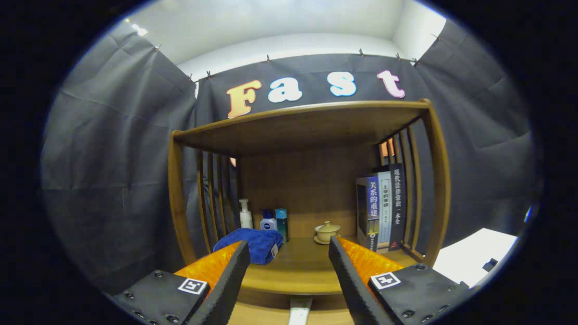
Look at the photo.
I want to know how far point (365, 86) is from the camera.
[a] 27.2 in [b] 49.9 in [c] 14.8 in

[b] 49.9 in

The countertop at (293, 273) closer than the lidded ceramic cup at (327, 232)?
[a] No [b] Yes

[b] Yes

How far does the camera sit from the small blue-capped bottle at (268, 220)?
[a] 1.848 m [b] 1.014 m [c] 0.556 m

[c] 0.556 m

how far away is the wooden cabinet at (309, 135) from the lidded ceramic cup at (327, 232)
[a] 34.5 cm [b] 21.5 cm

[a] 34.5 cm

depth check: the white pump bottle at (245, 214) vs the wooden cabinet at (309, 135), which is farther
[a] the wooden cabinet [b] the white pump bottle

[b] the white pump bottle

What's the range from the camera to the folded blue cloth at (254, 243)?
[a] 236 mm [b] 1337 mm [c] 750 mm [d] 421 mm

[d] 421 mm

